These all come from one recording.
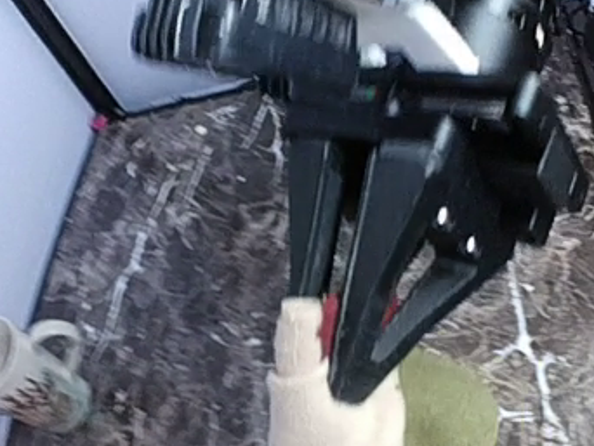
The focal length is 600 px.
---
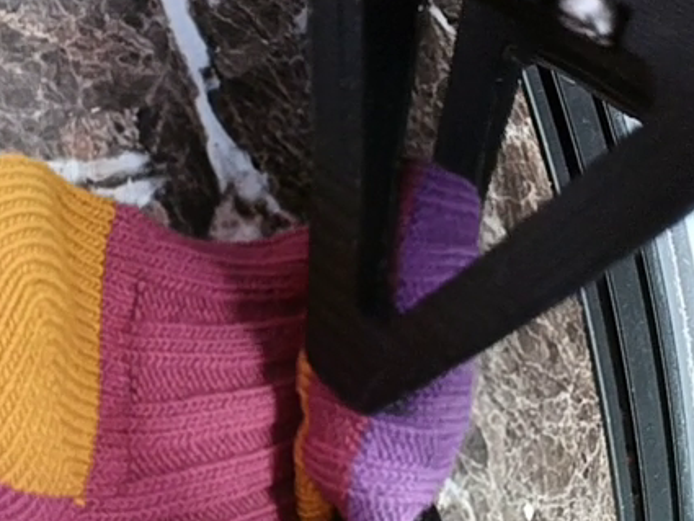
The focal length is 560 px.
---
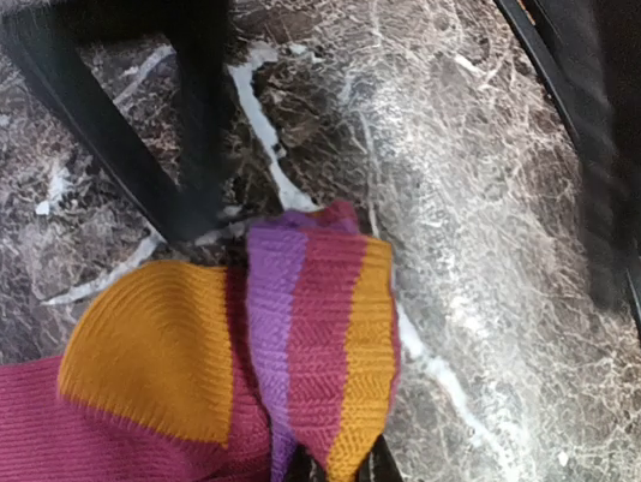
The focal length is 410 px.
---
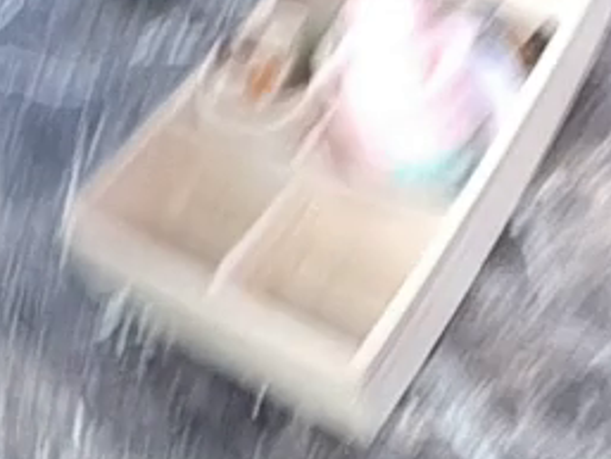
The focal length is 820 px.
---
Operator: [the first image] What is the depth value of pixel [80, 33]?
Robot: 88.2 centimetres
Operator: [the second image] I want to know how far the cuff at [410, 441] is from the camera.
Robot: 8.2 centimetres
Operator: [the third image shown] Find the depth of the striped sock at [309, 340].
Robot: 7.9 centimetres
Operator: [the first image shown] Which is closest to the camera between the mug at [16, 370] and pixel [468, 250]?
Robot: pixel [468, 250]
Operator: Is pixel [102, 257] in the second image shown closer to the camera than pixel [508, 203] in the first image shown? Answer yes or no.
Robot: yes
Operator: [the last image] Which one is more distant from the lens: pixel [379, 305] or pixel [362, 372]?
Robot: pixel [379, 305]
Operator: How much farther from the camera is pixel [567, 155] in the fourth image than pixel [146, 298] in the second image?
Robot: 31.0 centimetres
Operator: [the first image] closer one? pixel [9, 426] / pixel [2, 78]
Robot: pixel [9, 426]
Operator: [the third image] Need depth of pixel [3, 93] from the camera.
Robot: 12.3 centimetres
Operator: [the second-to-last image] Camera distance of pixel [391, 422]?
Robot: 10.5 centimetres
